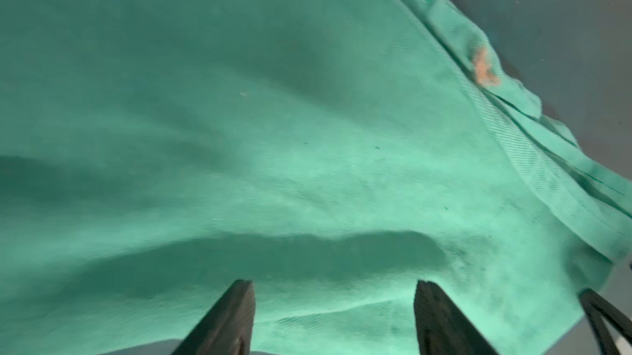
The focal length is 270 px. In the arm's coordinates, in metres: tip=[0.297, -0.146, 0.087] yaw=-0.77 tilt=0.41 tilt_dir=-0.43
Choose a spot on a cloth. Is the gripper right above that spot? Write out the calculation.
Cloth: pixel (233, 104)
Where the gripper would land: (297, 213)
Error right in the picture ≈ -0.025 m
Error up in the picture ≈ 0.055 m
Picture right, in the arm's axes = (cos(yaw), sin(yaw)) = (cos(-0.77), sin(-0.77)) = (0.718, -0.696)
Picture up, in the arm's axes = (-sin(yaw), cos(yaw)) = (0.696, 0.718)
Move = error right × picture right + error up × picture up = -0.025 × (0.718, -0.696) + 0.055 × (0.696, 0.718) = (0.020, 0.057) m
Goal = tip + move = (0.297, -0.146) + (0.020, 0.057) = (0.317, -0.089) m
Distance to move = √(0.020² + 0.057²) = 0.060 m
Lined up (within 0.02 m)? 0.060 ≥ 0.02, so no
